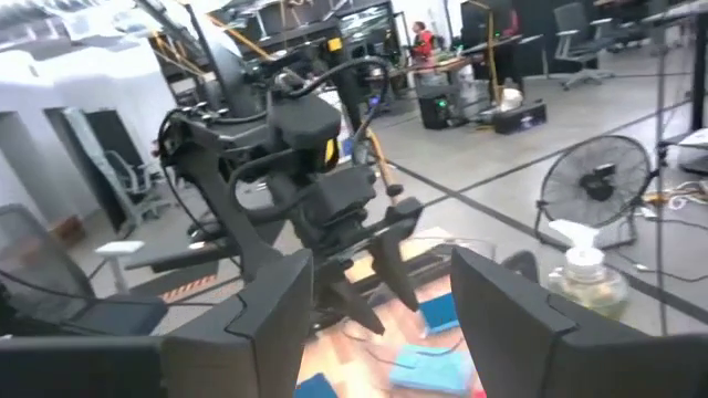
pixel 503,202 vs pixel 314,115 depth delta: 2.3 m
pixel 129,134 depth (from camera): 5.2 m
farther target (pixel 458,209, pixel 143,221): Pixel 143,221
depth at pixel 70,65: 4.8 m
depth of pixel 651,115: 3.3 m
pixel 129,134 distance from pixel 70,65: 1.1 m
